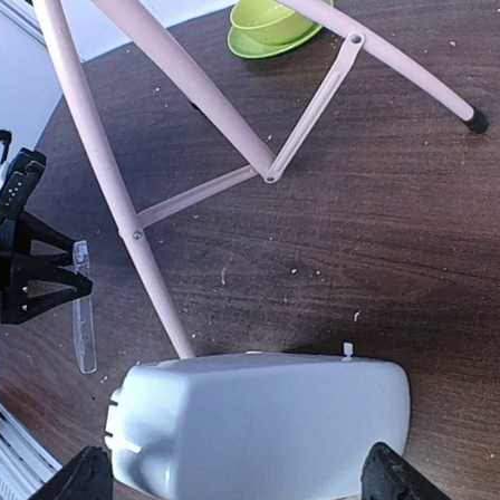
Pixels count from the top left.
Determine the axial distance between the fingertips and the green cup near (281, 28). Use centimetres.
About 38.4cm along the axis.
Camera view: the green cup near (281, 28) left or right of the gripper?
Right, as far as I can tell.
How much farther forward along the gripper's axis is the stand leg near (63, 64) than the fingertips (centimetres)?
12.0cm more.
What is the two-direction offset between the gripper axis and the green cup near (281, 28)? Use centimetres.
Shift 5.7cm to the right and 18.5cm up.
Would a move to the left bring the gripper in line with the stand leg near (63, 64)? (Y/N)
Y.
